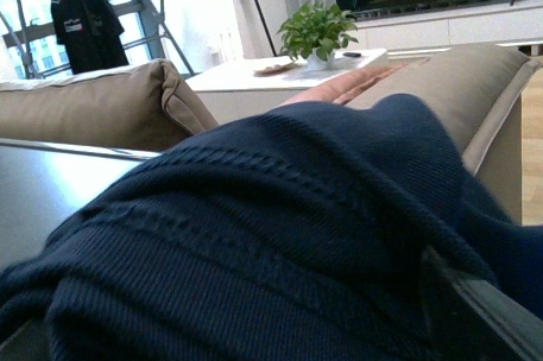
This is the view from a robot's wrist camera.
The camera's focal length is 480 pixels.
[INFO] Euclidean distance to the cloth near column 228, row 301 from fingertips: 2.8 cm.
